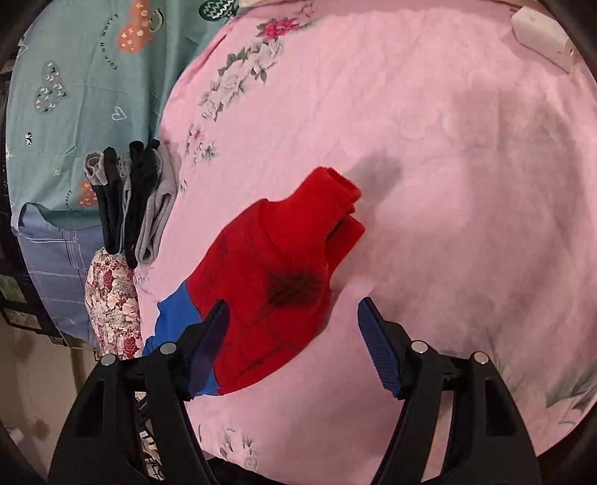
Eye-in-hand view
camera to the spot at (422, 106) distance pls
11.4 cm
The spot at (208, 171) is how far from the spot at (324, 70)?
22.8 cm
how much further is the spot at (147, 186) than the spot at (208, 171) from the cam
5.1 cm
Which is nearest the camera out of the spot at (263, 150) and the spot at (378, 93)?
the spot at (378, 93)
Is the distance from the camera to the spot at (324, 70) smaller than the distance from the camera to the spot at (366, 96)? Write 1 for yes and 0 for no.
0
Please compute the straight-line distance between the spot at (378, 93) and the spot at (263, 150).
13.4 cm
